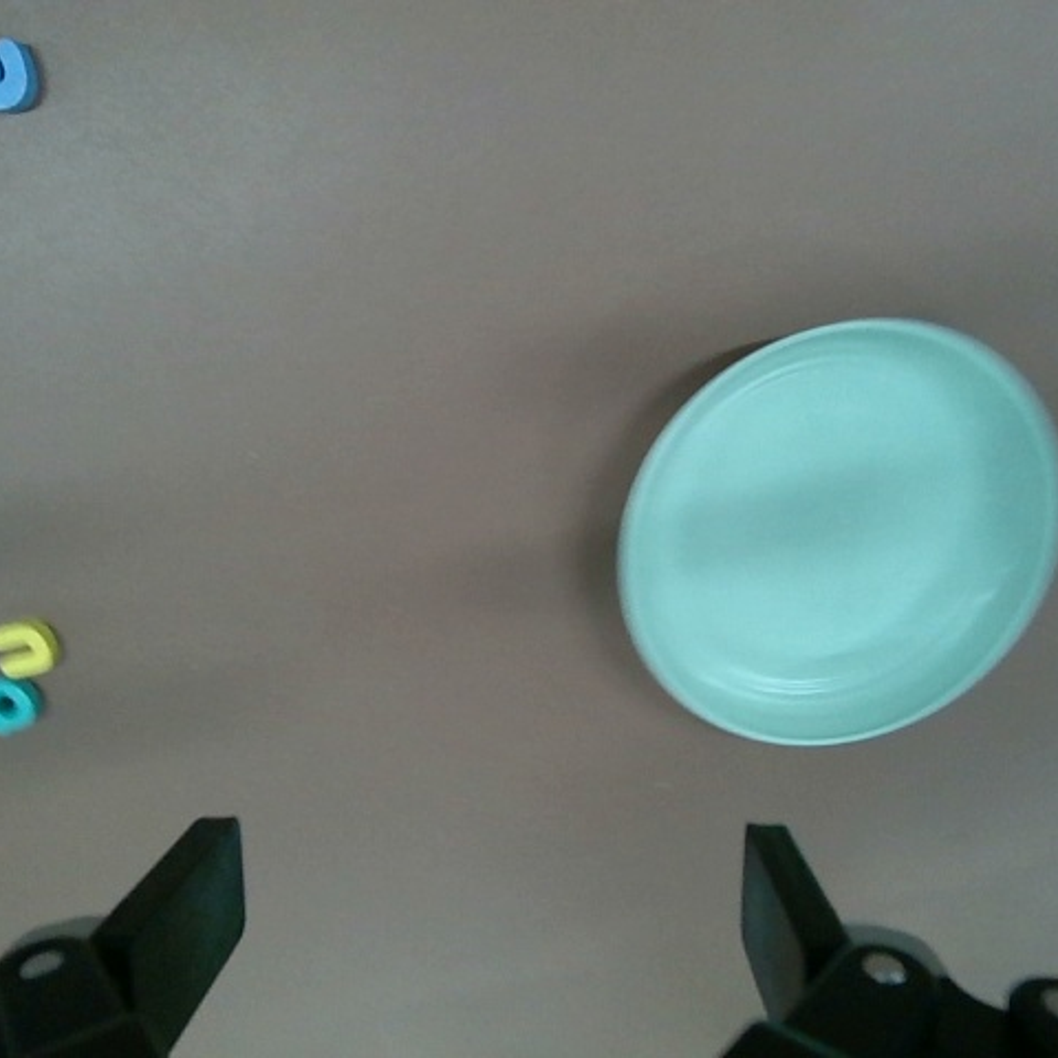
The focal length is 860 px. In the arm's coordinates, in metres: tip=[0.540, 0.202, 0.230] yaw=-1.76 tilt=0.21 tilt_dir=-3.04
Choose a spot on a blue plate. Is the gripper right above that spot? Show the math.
Blue plate: at (843, 530)
Where the gripper would land: (495, 508)
Offset right in the image ≈ 0.160 m
Offset up in the image ≈ -0.014 m
Image right, in the arm's axes = (cos(yaw), sin(yaw)) = (cos(-1.76), sin(-1.76)) = (-0.188, -0.982)
Image up, in the arm's axes = (-sin(yaw), cos(yaw)) = (0.982, -0.188)
Move = offset right × image right + offset up × image up = 0.160 × (-0.188, -0.982) + (-0.014) × (0.982, -0.188) = (-0.044, -0.154) m
Target = tip + move = (0.540, 0.202) + (-0.044, -0.154) = (0.496, 0.048) m
Distance to move = √((-0.044)² + (-0.154)²) = 0.160 m
Lined up (within 0.02 m)? 0.160 ≥ 0.02, so no
